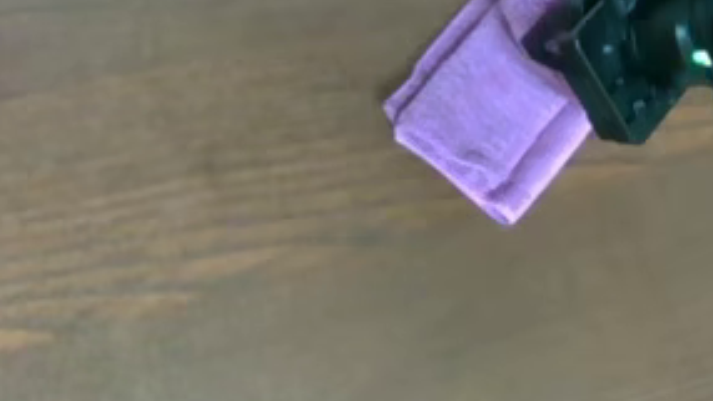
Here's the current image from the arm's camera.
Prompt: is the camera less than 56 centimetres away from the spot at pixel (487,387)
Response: yes

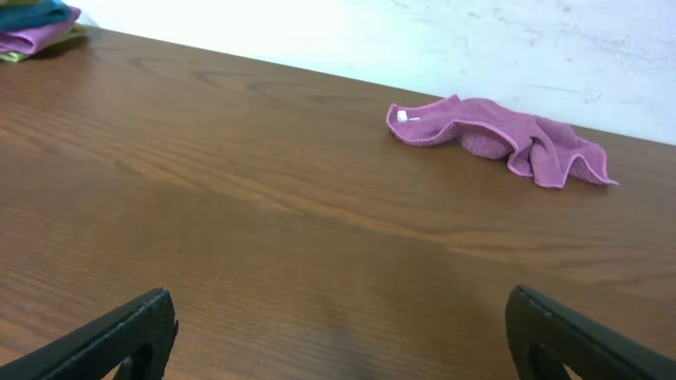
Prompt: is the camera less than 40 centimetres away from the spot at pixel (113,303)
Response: yes

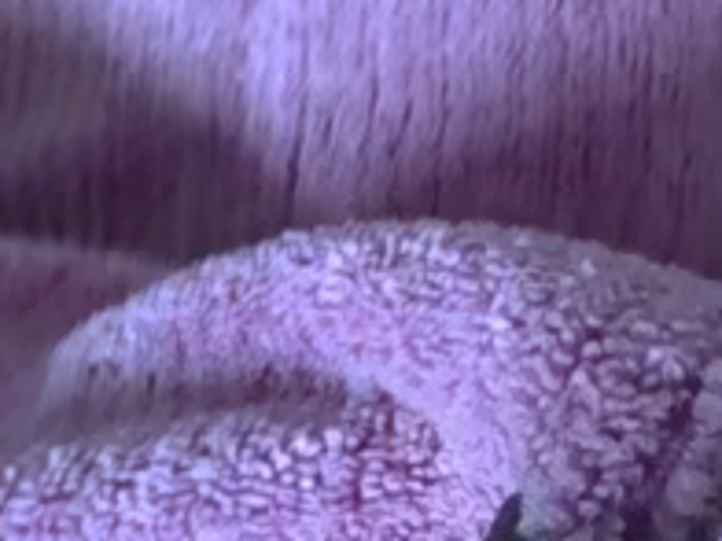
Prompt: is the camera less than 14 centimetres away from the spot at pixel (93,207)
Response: no

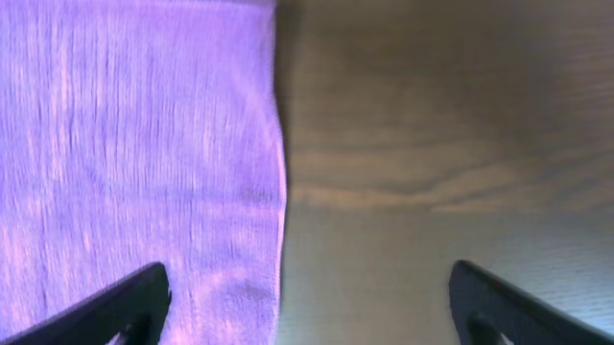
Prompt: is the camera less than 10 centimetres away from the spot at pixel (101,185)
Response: no

